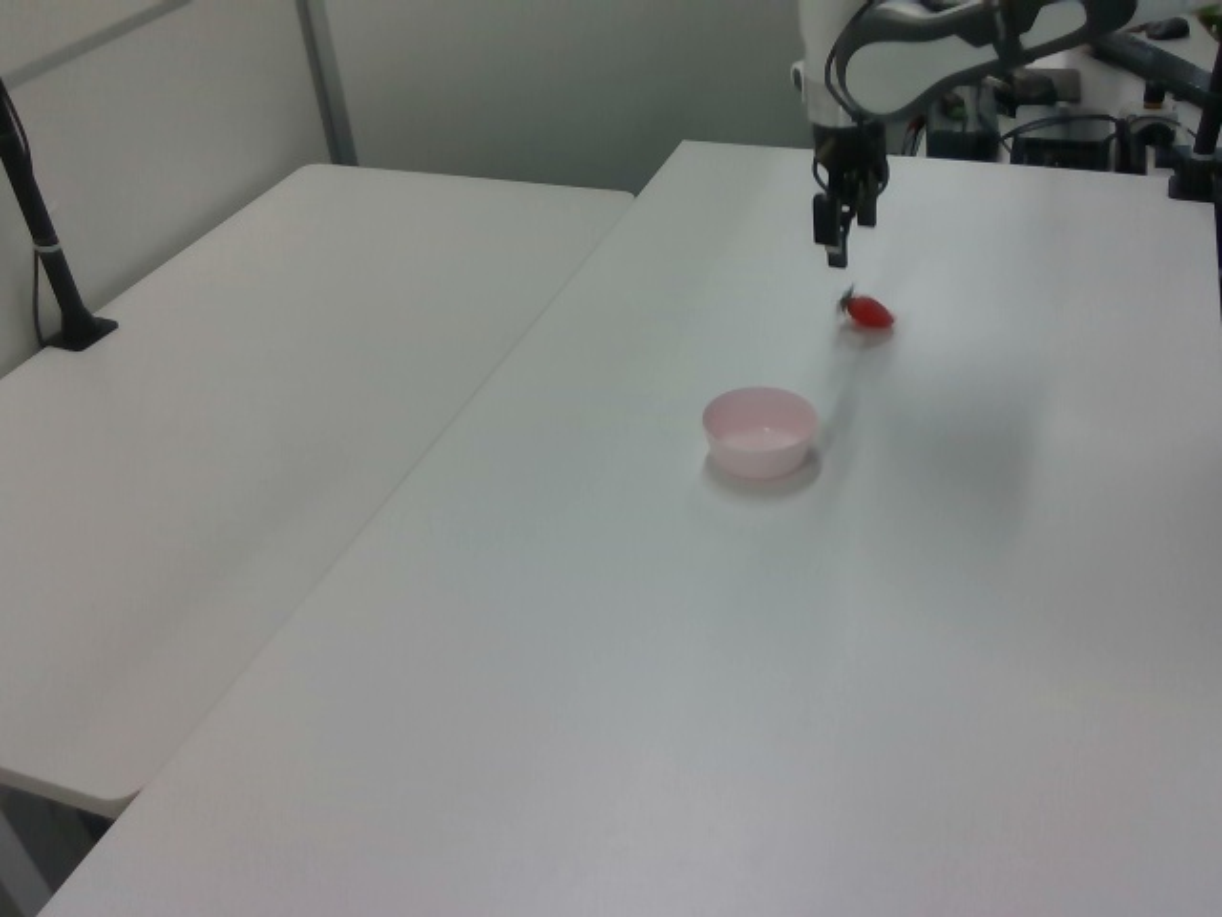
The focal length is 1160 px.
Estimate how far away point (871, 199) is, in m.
1.328
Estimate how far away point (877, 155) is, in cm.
122.4
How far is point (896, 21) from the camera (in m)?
1.008
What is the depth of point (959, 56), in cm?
99.2
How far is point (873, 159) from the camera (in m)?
1.223
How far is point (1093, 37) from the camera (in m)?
0.943
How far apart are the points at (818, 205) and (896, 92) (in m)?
0.214
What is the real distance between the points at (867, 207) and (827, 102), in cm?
19.4
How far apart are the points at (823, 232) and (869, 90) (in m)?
0.250
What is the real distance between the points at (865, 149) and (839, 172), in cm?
3.6
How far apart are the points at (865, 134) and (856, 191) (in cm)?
7.1
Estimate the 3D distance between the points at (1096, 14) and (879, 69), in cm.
17.9
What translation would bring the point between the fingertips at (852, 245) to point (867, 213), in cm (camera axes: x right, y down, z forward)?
2.0, -3.9, 0.9
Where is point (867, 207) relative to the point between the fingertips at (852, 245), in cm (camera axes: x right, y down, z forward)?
1.8, -4.5, 0.4
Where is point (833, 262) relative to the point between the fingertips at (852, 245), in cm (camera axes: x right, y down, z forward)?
-2.9, 2.6, -3.6
